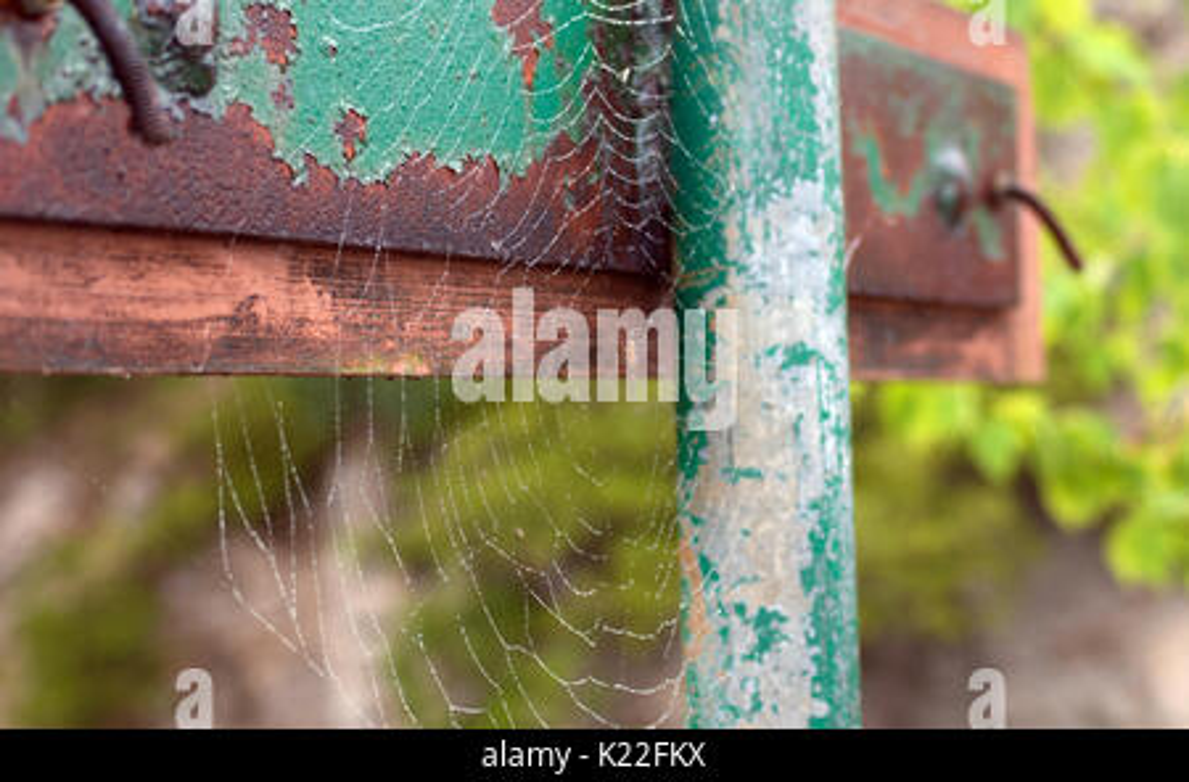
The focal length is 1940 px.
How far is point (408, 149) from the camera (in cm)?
39.9
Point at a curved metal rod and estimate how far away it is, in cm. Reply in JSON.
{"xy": [1044, 217], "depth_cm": 55.2}
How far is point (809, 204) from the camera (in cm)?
41.9
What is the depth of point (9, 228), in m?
0.350
